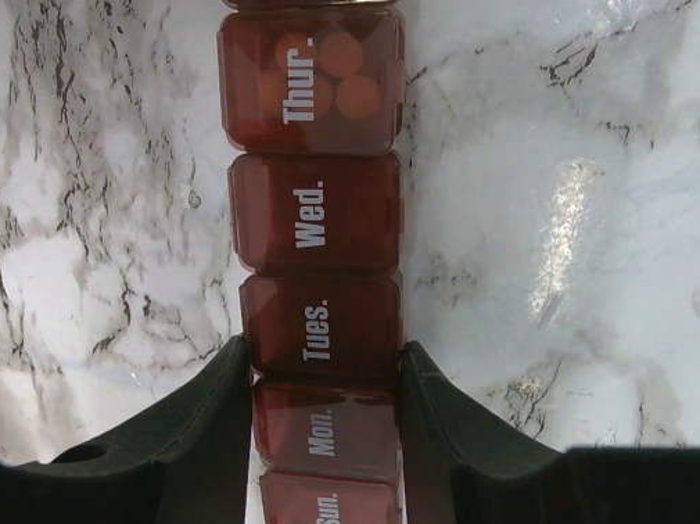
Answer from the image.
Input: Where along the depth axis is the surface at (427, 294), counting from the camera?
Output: approximately 151 millimeters
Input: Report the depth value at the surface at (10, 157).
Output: approximately 153 millimeters
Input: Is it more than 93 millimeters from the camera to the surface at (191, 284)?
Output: yep
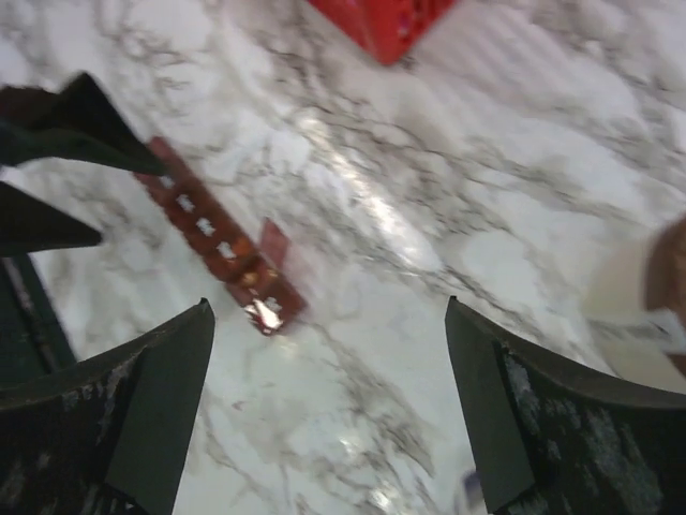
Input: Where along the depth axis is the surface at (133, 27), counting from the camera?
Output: approximately 414 millimeters
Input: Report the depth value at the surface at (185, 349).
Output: approximately 123 millimeters
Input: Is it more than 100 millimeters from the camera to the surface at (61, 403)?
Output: nope
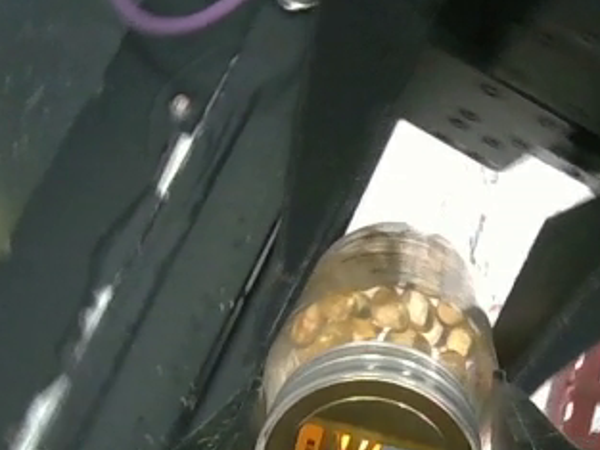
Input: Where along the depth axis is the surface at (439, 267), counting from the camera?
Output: approximately 169 millimeters
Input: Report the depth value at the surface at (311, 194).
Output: approximately 157 millimeters
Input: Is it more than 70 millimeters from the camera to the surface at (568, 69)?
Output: yep
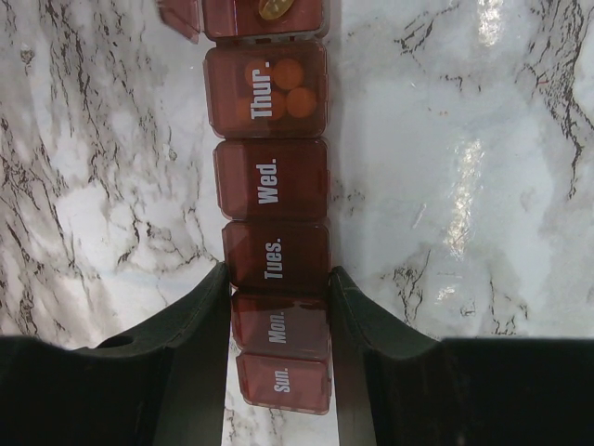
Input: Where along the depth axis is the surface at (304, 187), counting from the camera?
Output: approximately 120 millimeters
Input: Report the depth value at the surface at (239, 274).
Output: approximately 136 millimeters
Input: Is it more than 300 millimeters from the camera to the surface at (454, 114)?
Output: nope
